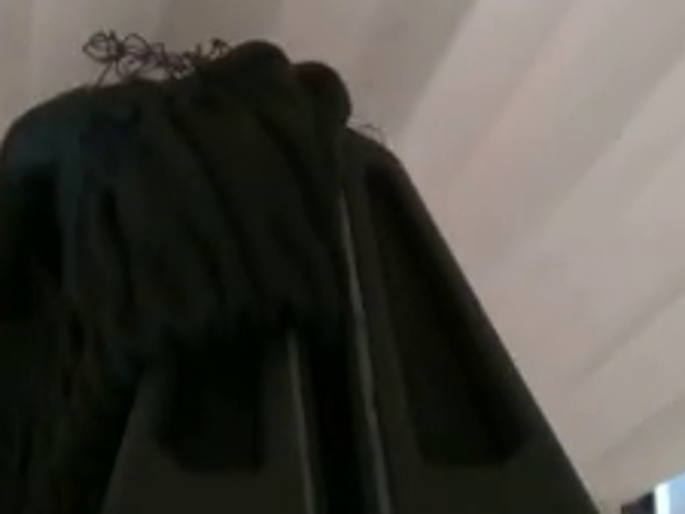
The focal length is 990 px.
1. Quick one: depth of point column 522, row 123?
103.3 centimetres.
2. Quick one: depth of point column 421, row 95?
101.9 centimetres.
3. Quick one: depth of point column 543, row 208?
112.6 centimetres.
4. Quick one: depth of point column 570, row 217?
113.2 centimetres.
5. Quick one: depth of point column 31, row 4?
100.4 centimetres.
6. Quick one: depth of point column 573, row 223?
114.0 centimetres.
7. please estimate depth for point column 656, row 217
110.8 centimetres.
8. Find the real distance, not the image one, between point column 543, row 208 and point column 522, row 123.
13.0 centimetres.
